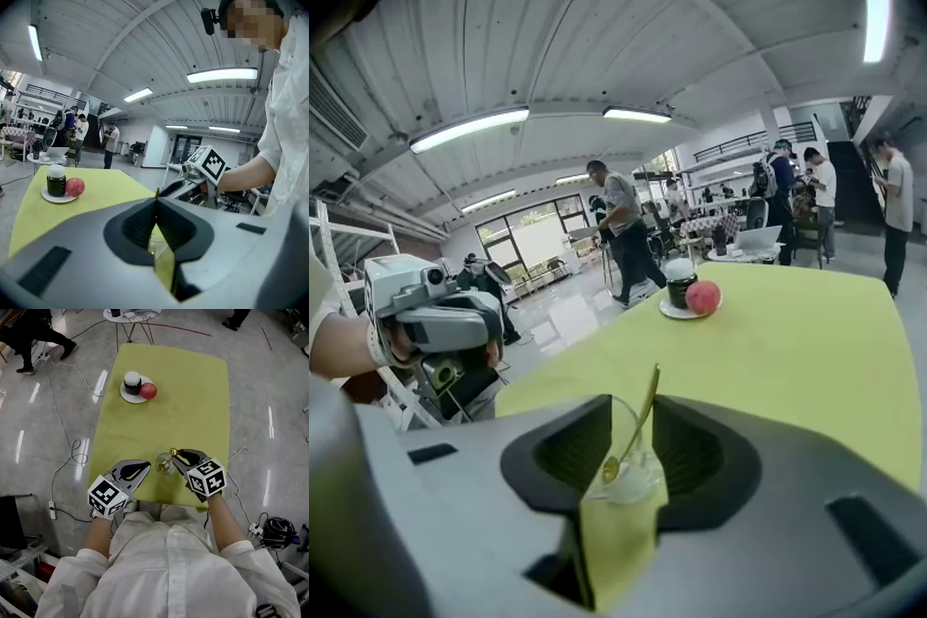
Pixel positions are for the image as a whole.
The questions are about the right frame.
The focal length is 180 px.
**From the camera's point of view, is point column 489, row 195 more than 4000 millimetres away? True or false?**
False.

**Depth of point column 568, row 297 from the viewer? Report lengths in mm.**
3195 millimetres.

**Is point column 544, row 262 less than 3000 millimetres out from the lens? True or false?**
False.

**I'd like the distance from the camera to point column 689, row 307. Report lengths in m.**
0.355 metres.

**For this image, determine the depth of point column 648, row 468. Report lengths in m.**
0.158 metres.

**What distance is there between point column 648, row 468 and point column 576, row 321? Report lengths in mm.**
2191 millimetres.

